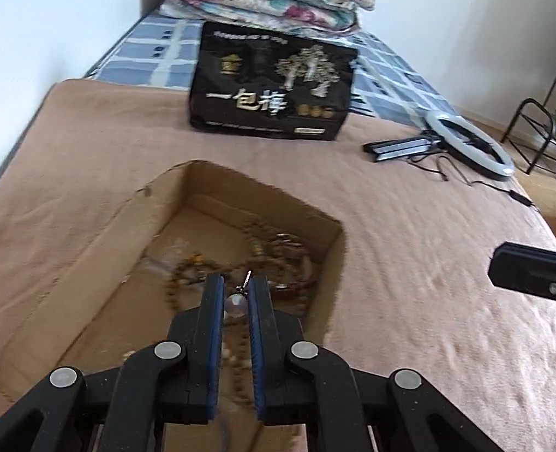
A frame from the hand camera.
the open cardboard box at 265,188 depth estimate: 30.7 cm
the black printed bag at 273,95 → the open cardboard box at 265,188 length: 19.8 cm
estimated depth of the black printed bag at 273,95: 44.1 cm
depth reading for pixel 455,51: 156.4 cm
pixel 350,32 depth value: 104.8 cm
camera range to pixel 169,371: 7.3 cm
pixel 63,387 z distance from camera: 5.8 cm
